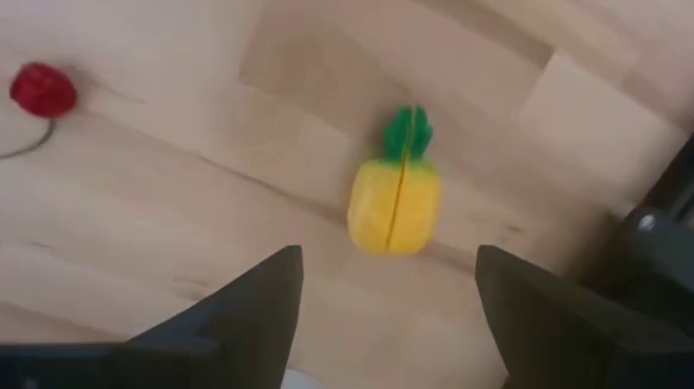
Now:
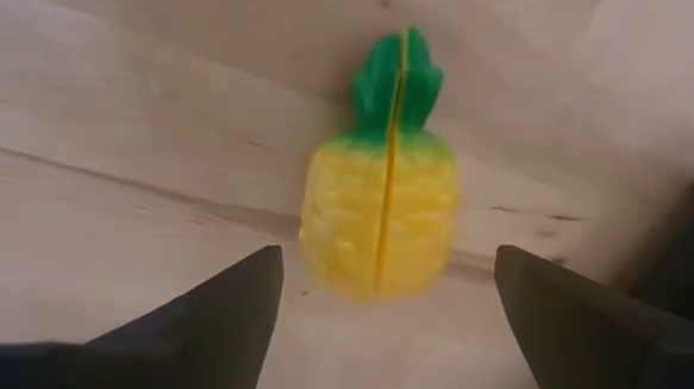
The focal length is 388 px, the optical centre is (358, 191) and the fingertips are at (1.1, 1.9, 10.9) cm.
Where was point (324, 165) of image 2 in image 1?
[366, 171]
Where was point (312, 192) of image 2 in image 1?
[357, 188]
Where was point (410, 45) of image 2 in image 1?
[416, 114]
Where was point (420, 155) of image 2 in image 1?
[419, 169]
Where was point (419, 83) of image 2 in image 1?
[420, 133]
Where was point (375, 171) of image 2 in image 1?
[393, 178]
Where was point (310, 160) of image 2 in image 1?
[357, 171]
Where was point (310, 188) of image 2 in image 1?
[355, 186]
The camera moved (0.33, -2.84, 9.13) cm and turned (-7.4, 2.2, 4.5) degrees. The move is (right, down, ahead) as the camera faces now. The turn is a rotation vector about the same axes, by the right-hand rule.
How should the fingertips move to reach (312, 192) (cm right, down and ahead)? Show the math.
Match in image 1: (357, 188)
Lens distortion: small
Corrected for the turn = (357, 188) rotated by (7.4, -2.2, -4.5) degrees = (340, 138)
Parallax in y = 138 - 192 = -54 px
Pixels from centre = 138 - 191 = -53 px
Depth = (focal length × move down - pixels from centre × move ahead) / parallax = (388 × (-2.84) - (-53) × 9.13) / (-54) = (-1101.92 - (-483.89)) / (-54) = -618.03 / (-54) = 11.4 cm
Right of the camera = (x - centre x) × depth / focal length = (312 - 358) × 11.4 / 388 = -1.4 cm
Down from the camera = (y - centre y) × depth / focal length = (192 - 191) × 11.4 / 388 = 0.0 cm
Offset = (right, down, depth) - fingertips = (-1.4, 0.0, 11.4) - (1.1, 1.9, 10.9) = (-2.5, -1.9, 0.5) cm
Between the fingers? maybe
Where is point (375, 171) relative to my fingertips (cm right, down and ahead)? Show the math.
Match in image 1: (393, 178)
Lens distortion: small
Corrected for the turn = (393, 178) rotated by (7.4, -2.2, -4.5) degrees = (375, 125)
Parallax in y = 125 - 171 = -46 px
Pixels from centre = 125 - 191 = -66 px
Depth = (focal length × move down - pixels from centre × move ahead) / parallax = (388 × (-2.84) - (-66) × 9.13) / (-46) = (-1101.92 - (-602.58)) / (-46) = -499.34 / (-46) = 10.9 cm
Right of the camera = (x - centre x) × depth / focal length = (375 - 358) × 10.9 / 388 = 0.5 cm
Down from the camera = (y - centre y) × depth / focal length = (171 - 191) × 10.9 / 388 = -0.6 cm
Offset = (right, down, depth) - fingertips = (0.5, -0.6, 10.9) - (1.1, 1.9, 10.9) = (-0.6, -2.5, 0.0) cm
Between the fingers? no
